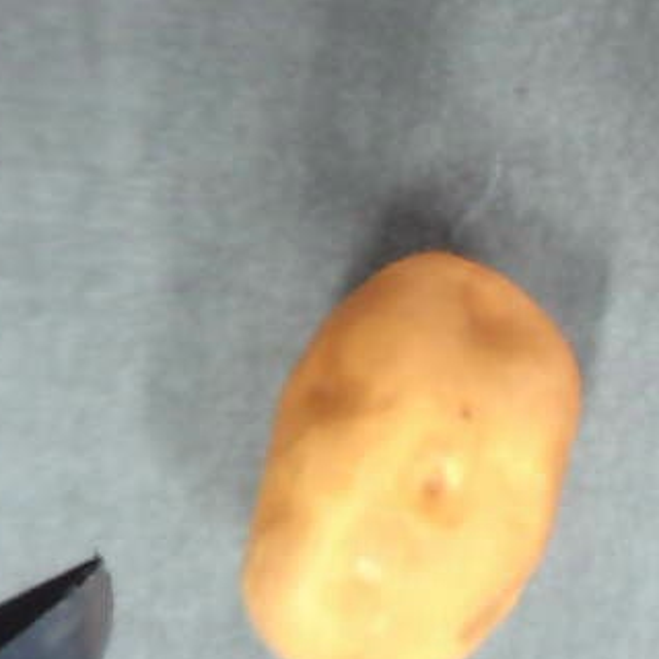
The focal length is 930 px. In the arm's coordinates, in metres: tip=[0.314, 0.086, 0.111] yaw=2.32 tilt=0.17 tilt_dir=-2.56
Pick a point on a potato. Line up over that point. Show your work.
Potato: pixel (412, 468)
Where the gripper would land: (438, 493)
Error right in the image ≈ -0.005 m
Error up in the image ≈ 0.005 m
Image right, in the arm's axes = (cos(yaw), sin(yaw)) = (cos(2.32), sin(2.32)) = (-0.681, 0.732)
Image up, in the arm's axes = (-sin(yaw), cos(yaw)) = (-0.732, -0.681)
Move = error right × image right + error up × image up = -0.005 × (-0.681, 0.732) + 0.005 × (-0.732, -0.681) = (0.000, -0.007) m
New position = tip + move = (0.314, 0.086) + (0.000, -0.007) = (0.314, 0.079) m
Distance to move = √(0.000² + (-0.007)²) = 0.007 m
Lined up to begin with (within 0.02 m)? 0.007 < 0.02, so yes
